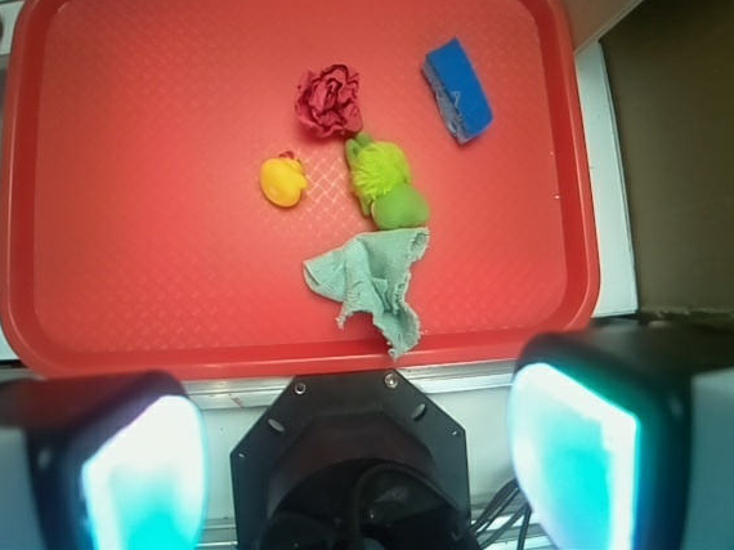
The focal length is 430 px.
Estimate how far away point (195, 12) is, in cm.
29.9
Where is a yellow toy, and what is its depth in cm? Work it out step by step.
Pixel: (282, 179)
Edges: (283, 159), (283, 208)
Size in pixels = 208 − 159 = 49 px
True size ≈ 3.2 cm
Distance = focal length × true size / size in pixels = 430 × 3.2 / 49 = 28.1 cm
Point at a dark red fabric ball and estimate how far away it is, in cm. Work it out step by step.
Pixel: (327, 98)
Edges: (324, 68), (330, 138)
Size in pixels = √((330 − 324)² + (138 − 68)²) = 70 px
True size ≈ 4.5 cm
Distance = focal length × true size / size in pixels = 430 × 4.5 / 70 = 27.6 cm
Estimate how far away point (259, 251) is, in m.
0.29
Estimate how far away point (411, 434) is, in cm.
26.1
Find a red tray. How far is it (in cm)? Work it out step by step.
Pixel: (138, 125)
Edges: (1, 173), (585, 150)
Size in pixels = √((585 − 1)² + (173 − 150)²) = 584 px
True size ≈ 40.6 cm
Distance = focal length × true size / size in pixels = 430 × 40.6 / 584 = 29.9 cm
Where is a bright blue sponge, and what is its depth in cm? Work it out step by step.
Pixel: (457, 90)
Edges: (439, 47), (477, 136)
Size in pixels = √((477 − 439)² + (136 − 47)²) = 97 px
True size ≈ 7.0 cm
Distance = focal length × true size / size in pixels = 430 × 7.0 / 97 = 31.0 cm
